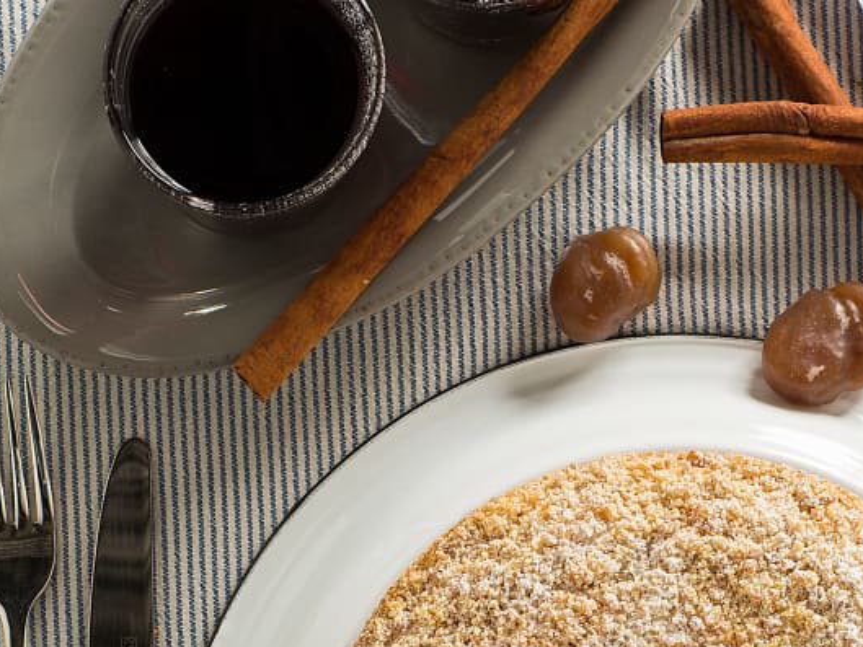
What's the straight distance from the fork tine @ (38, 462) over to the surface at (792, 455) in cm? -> 19.0
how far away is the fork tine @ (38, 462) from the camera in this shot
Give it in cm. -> 50.9
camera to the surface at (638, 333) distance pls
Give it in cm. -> 52.5
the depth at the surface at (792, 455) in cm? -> 50.3
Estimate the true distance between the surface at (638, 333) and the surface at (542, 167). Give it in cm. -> 5.7
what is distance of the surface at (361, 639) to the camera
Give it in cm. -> 48.7
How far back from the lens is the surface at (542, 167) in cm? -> 49.0
